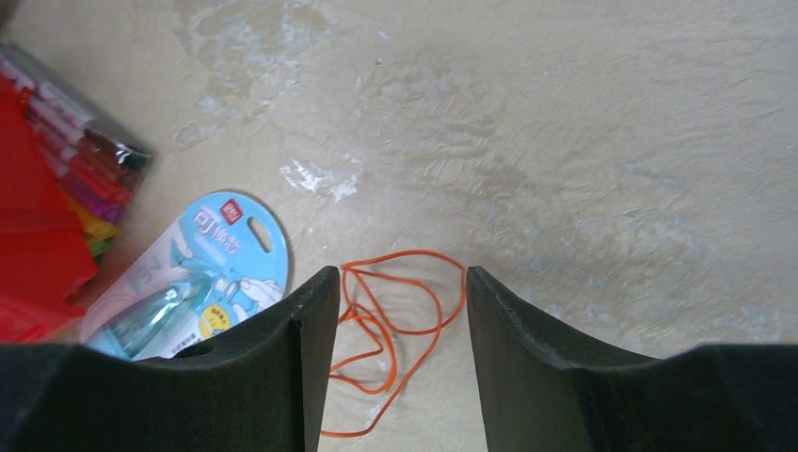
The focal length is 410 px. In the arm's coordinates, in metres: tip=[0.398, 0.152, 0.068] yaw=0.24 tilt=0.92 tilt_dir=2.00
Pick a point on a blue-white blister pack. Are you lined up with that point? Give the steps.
Blue-white blister pack: pixel (206, 278)
Going straight down, the gripper lands at: (431, 262)
Offset right in the picture ≈ -0.132 m
Offset up in the picture ≈ -0.011 m
Picture right, in the arm's axes = (cos(yaw), sin(yaw)) = (cos(0.24), sin(0.24)) = (0.971, 0.238)
Picture up, in the arm's axes = (-sin(yaw), cos(yaw)) = (-0.238, 0.971)
Move = offset right · picture right + offset up · picture up = -0.132 · (0.971, 0.238) + (-0.011) · (-0.238, 0.971) = (-0.126, -0.042) m
Target = tip + move = (0.398, 0.152) + (-0.126, -0.042) = (0.272, 0.110) m
Length of the move = √((-0.126)² + (-0.042)²) = 0.133 m
Lined up (within 0.02 m)? 0.133 ≥ 0.02, so no
